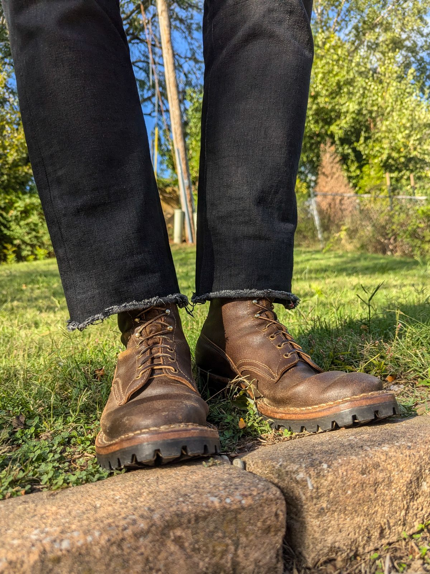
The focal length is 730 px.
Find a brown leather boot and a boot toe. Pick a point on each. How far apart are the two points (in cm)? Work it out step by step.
Brown leather boot: pixel (283, 371), depth ≈ 83.2 cm
Boot toe: pixel (155, 414), depth ≈ 71.6 cm
Difference across the image ≈ 14.0 cm
Depth difference = 83.2 − 71.6 = 11.6 cm
Total distance = √(difference across the image² + depth difference²) = √(14.0² + 11.6²) = 18.2 cm
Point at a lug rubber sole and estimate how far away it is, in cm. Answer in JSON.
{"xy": [319, 412], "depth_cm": 79.2}
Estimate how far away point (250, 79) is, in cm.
86.1
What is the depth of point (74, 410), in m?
0.88
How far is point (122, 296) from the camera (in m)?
0.79
